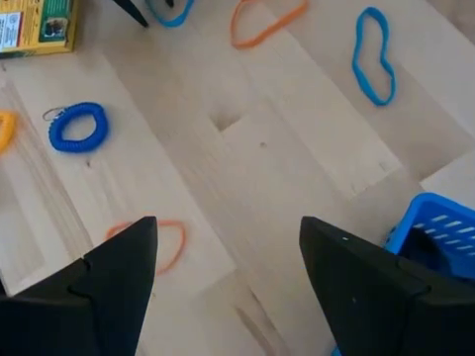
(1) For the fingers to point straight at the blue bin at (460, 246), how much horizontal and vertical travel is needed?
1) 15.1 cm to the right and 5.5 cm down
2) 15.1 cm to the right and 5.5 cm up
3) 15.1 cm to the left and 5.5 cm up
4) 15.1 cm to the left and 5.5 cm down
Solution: 1
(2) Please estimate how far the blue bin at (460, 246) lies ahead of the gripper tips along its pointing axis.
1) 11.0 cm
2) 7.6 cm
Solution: 2
